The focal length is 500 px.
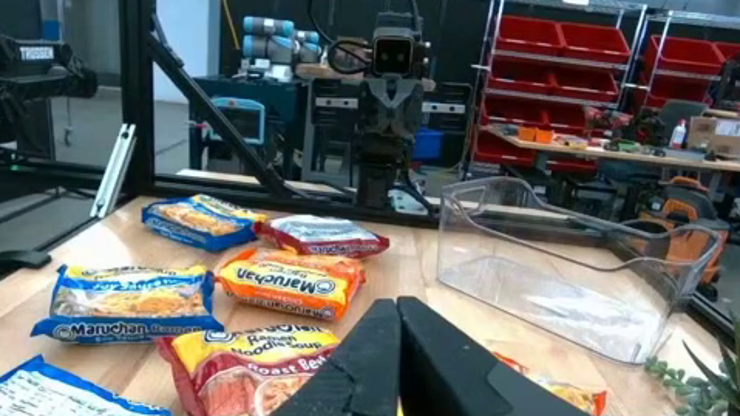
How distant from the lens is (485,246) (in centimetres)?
54.4

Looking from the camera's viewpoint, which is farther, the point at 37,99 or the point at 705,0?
the point at 705,0

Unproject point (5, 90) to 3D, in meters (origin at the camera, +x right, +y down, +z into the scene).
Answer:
(-0.524, -0.168, 0.692)

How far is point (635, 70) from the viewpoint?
4561mm

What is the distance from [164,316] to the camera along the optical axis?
0.383 m

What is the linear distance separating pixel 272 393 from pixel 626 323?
1.106 feet

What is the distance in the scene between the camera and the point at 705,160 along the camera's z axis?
10.334ft

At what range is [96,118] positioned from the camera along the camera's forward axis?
4.996 metres

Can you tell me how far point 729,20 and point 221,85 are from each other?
4417 millimetres

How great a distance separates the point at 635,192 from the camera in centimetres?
312.2

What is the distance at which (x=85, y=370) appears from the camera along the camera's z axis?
0.348 m

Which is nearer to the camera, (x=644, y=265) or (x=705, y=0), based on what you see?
(x=644, y=265)

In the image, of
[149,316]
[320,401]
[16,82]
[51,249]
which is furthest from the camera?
[16,82]

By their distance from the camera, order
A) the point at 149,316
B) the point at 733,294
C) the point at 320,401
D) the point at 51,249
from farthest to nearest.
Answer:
the point at 733,294 → the point at 51,249 → the point at 149,316 → the point at 320,401

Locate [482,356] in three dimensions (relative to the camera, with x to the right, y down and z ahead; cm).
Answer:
(1.7, 2.2, 7.5)

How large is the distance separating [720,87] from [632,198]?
5.789 feet

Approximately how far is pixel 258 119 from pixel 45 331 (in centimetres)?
245.0

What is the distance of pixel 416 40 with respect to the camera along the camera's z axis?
592 mm

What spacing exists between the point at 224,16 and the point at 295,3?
64.9 centimetres

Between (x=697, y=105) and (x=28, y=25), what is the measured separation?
4369mm

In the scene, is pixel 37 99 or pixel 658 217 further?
pixel 658 217

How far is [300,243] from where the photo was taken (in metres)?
0.533

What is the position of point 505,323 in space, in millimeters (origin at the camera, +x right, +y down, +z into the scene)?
(135, 116, 502)
